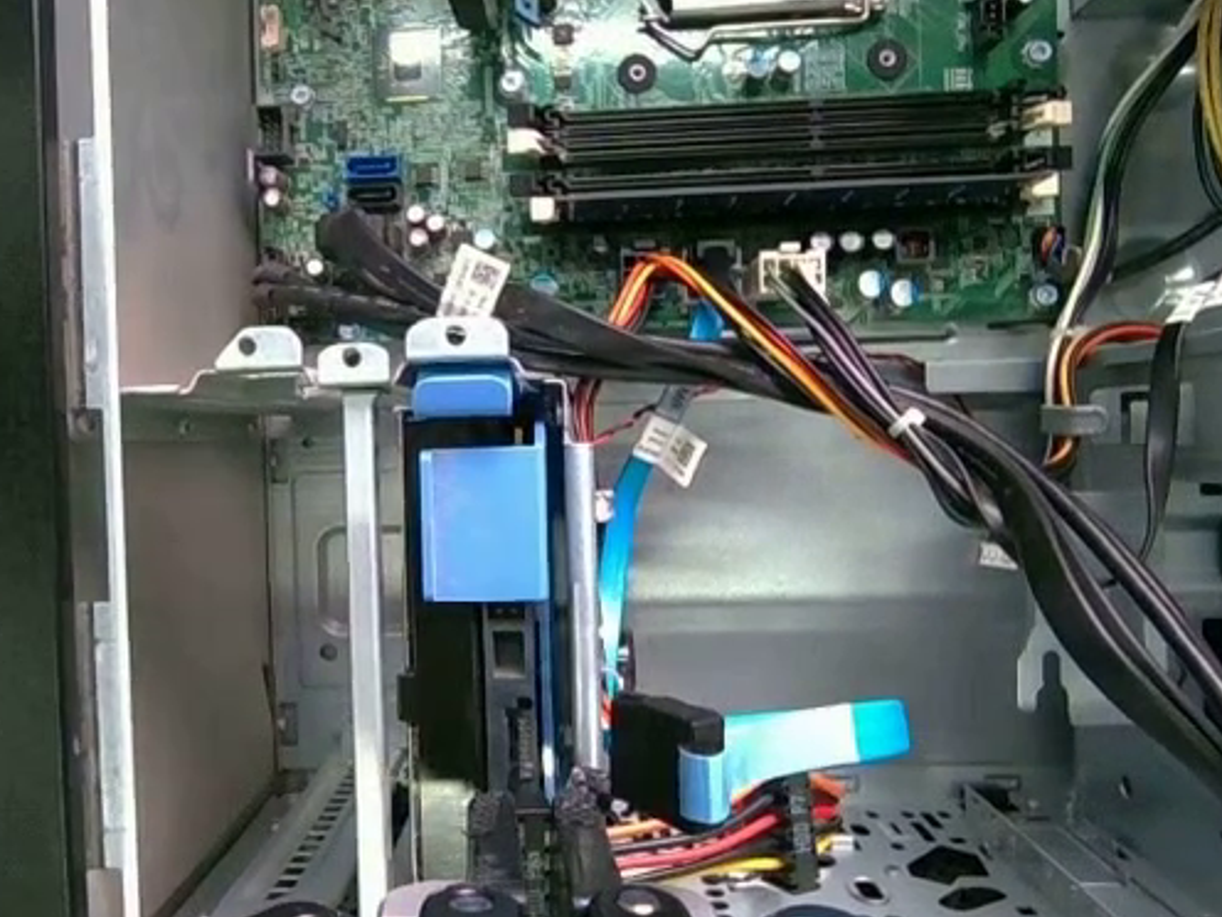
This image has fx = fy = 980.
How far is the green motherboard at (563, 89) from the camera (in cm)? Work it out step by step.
True size ≈ 23.9 cm
Opposite edges: (259, 89), (1053, 89)
Size in the image = 1053 - 259 = 794 px
Depth = focal length × true size / size in the image = 980 × 23.9 / 794 = 29.5 cm
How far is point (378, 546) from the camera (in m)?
0.17
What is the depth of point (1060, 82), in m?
0.30
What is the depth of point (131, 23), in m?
0.22
